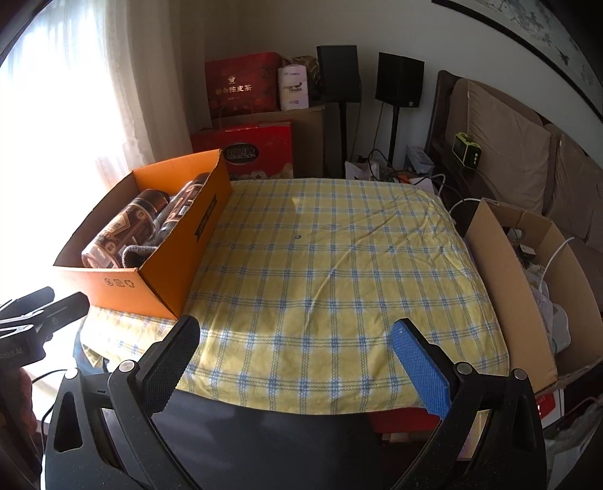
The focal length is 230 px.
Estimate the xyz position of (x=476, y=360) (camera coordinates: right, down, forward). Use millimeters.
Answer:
(200, 122, 175)

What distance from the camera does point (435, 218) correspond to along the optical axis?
1.144ft

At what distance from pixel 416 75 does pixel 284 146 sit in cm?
61.1

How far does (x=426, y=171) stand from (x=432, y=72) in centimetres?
50.2

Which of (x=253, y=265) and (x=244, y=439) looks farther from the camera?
(x=253, y=265)

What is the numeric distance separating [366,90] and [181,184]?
855 millimetres

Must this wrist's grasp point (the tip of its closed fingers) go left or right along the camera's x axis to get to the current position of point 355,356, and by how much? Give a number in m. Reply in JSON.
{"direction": "right", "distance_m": 0.057}

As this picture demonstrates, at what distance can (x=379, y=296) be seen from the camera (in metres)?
0.257

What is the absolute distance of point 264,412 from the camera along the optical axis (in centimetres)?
19.1

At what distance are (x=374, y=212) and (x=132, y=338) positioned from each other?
1.335 ft

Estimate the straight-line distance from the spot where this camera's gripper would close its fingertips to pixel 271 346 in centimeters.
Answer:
11.1

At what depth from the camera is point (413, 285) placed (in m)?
0.263

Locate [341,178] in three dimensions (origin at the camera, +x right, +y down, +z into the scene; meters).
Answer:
(0.203, -0.319, 0.983)

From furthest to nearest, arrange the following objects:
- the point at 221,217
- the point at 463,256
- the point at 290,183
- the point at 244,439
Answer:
the point at 290,183 > the point at 221,217 > the point at 463,256 > the point at 244,439

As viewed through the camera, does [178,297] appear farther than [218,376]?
Yes

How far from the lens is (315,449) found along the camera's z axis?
0.161 m

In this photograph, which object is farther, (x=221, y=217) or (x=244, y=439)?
(x=221, y=217)

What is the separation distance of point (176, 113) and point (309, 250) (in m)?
0.483

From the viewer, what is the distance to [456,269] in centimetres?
27.3

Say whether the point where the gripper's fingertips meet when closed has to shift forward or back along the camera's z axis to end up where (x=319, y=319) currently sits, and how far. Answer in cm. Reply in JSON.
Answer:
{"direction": "forward", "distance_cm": 11.1}

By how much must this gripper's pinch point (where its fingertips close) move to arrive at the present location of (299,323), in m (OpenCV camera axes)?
(0.002, 0.041, 0.107)

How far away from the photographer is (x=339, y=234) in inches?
13.27

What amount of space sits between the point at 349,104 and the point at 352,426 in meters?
1.062

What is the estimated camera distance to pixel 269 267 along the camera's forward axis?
29.8cm

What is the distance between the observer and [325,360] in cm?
20.5

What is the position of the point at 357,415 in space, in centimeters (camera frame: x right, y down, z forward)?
(6.4, 17.2, 18.9)

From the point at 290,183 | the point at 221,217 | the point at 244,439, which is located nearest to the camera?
the point at 244,439
